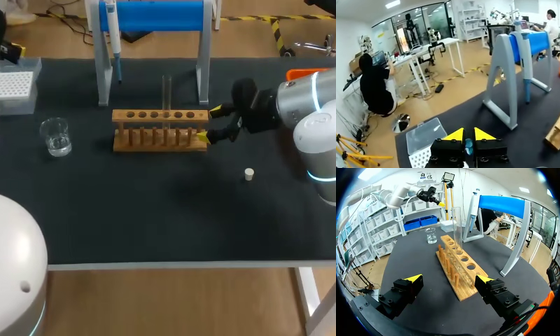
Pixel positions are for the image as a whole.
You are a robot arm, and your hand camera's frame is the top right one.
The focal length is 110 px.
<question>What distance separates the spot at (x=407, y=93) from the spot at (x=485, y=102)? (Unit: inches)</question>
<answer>about 78.9 in</answer>
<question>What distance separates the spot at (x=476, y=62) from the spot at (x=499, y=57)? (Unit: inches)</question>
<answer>about 94.2 in</answer>
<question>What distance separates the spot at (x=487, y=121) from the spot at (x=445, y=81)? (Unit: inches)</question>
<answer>about 71.3 in</answer>
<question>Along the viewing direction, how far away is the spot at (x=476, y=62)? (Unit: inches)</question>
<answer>about 98.8 in</answer>
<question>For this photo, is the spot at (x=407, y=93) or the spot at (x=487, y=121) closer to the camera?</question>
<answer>the spot at (x=487, y=121)</answer>
